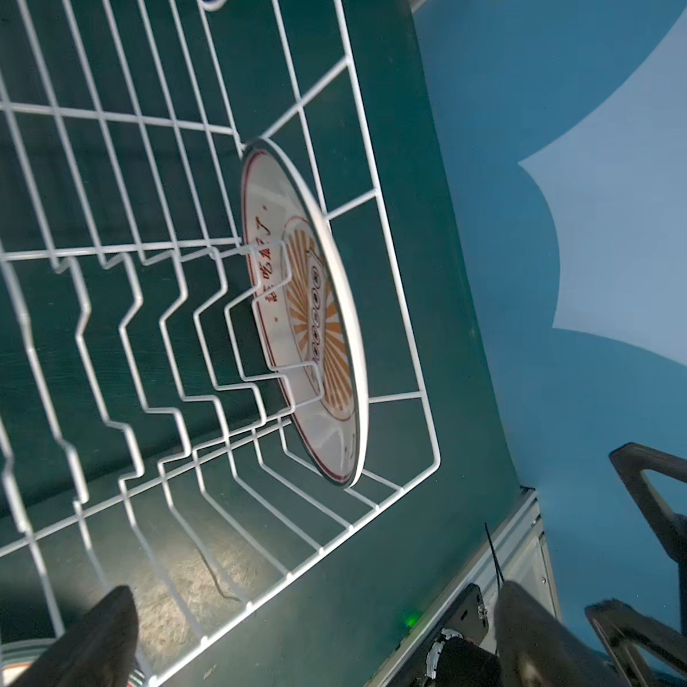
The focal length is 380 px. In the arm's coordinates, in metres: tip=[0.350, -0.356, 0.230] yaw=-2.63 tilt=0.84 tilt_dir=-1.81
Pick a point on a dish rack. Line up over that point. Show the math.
Dish rack: at (144, 251)
Going straight down, the gripper lands at: (118, 494)
Error right in the image ≈ 0.006 m
Error up in the image ≈ 0.155 m
Image right, in the arm's axes = (cos(yaw), sin(yaw)) = (cos(-2.63), sin(-2.63)) = (-0.872, -0.490)
Image up, in the arm's axes = (-sin(yaw), cos(yaw)) = (0.490, -0.872)
Move = error right × image right + error up × image up = 0.006 × (-0.872, -0.490) + 0.155 × (0.490, -0.872) = (0.071, -0.138) m
Goal = tip + move = (0.350, -0.356) + (0.071, -0.138) = (0.421, -0.494) m
Length of the move = √(0.071² + (-0.138)²) = 0.155 m
Lined up to begin with (within 0.02 m)? 0.155 ≥ 0.02, so no
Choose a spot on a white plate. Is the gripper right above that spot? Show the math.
White plate: at (308, 325)
Going straight down, the gripper lands at: (118, 494)
Error right in the image ≈ 0.091 m
Error up in the image ≈ 0.103 m
Image right, in the arm's axes = (cos(yaw), sin(yaw)) = (cos(-2.63), sin(-2.63)) = (-0.872, -0.490)
Image up, in the arm's axes = (-sin(yaw), cos(yaw)) = (0.490, -0.872)
Move = error right × image right + error up × image up = 0.091 × (-0.872, -0.490) + 0.103 × (0.490, -0.872) = (-0.029, -0.134) m
Goal = tip + move = (0.350, -0.356) + (-0.029, -0.134) = (0.321, -0.490) m
Length of the move = √((-0.029)² + (-0.134)²) = 0.137 m
Lined up (within 0.02 m)? 0.137 ≥ 0.02, so no
